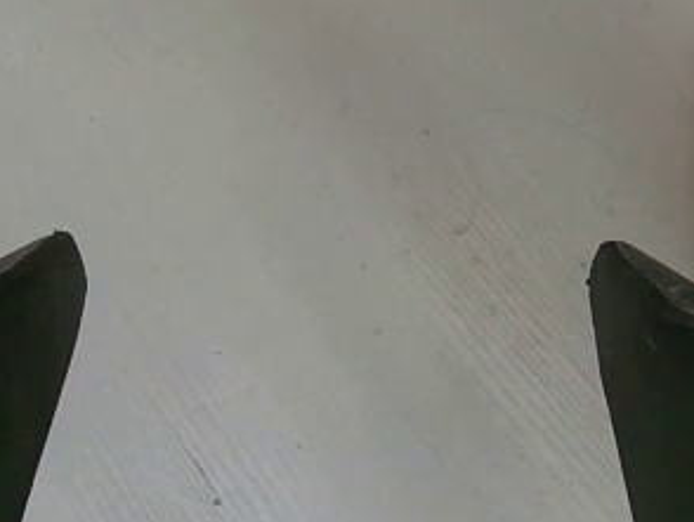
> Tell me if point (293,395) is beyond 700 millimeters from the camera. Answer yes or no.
no
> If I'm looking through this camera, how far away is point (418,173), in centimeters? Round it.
35
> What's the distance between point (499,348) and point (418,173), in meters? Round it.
0.07
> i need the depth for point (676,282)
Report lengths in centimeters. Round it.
12
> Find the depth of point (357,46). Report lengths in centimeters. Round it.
36
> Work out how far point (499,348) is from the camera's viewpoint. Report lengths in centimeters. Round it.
34
